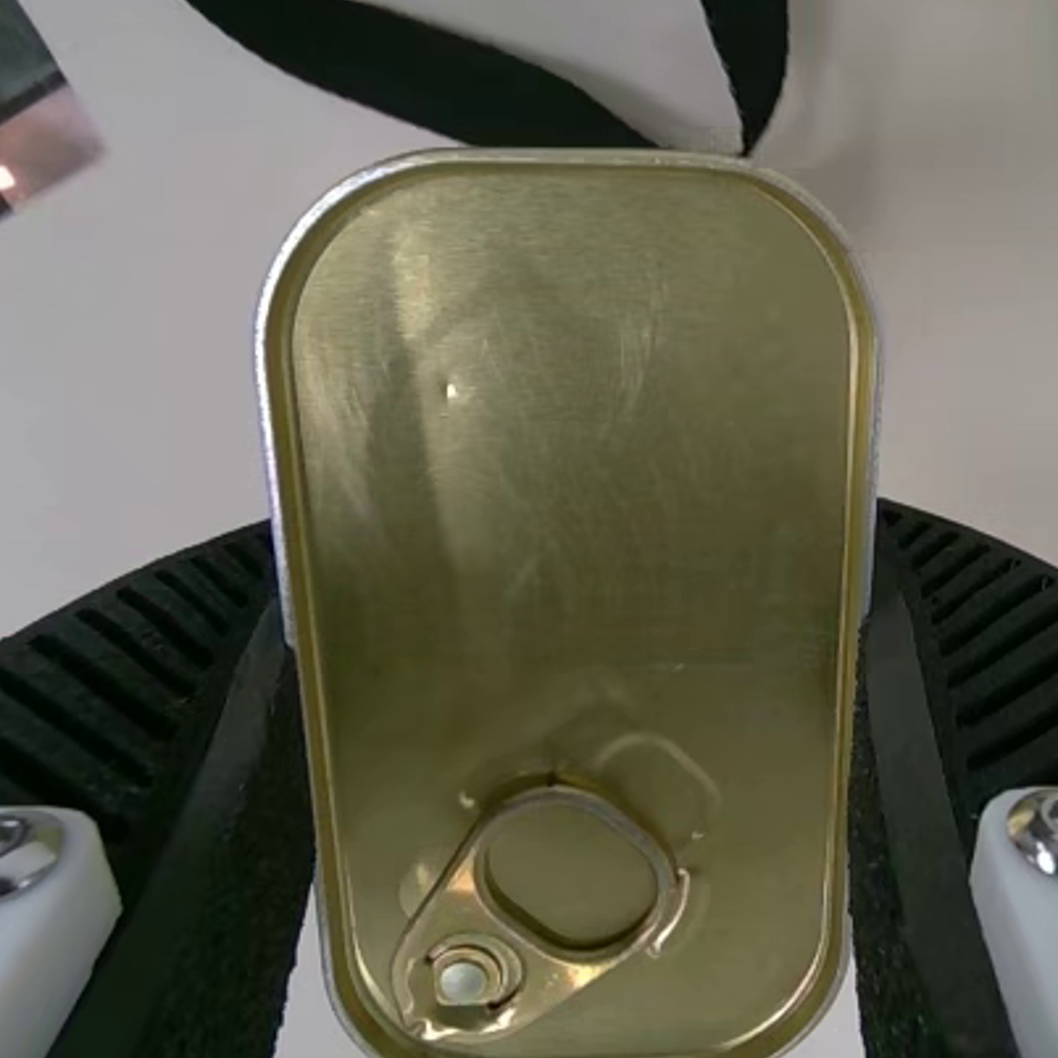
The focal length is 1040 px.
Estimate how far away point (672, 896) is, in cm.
10.1
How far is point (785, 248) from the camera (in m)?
0.09
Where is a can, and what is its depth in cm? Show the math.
Pixel: (572, 382)
Opposite edges: (288, 621), (859, 621)
Apparent size = 859 - 288 = 571 px
True size ~ 5.3 cm
Depth = focal length * true size / apparent size = 1040 * 5.3 / 571 = 9.7 cm
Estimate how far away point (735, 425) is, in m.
0.10
